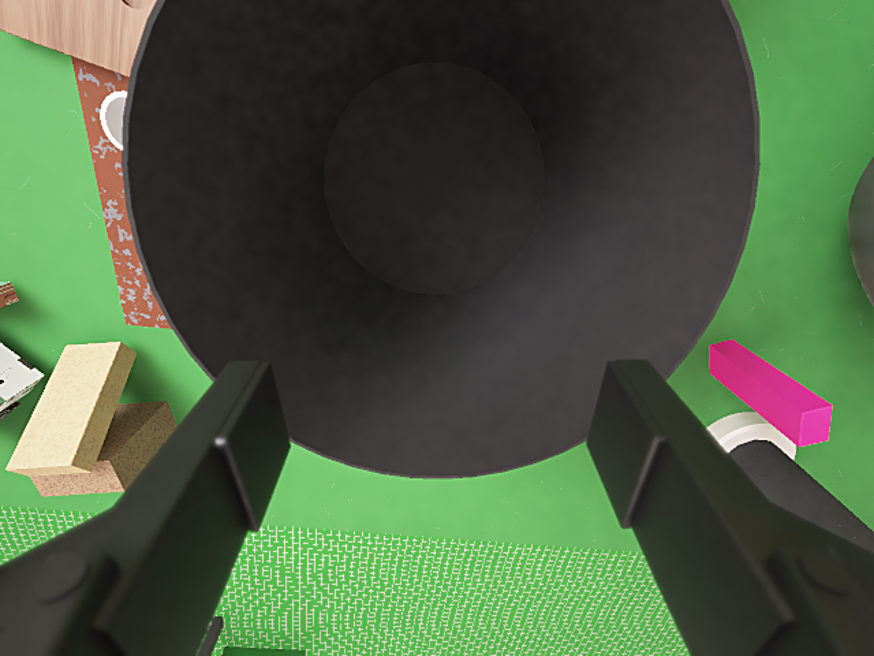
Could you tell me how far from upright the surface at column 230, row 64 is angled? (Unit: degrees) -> 5
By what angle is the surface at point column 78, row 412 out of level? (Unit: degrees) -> 57
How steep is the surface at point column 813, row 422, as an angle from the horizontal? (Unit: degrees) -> 0
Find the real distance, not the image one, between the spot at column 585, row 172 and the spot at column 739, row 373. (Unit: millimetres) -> 215
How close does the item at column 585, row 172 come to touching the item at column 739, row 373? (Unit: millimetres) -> 169
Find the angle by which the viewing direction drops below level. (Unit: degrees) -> 65
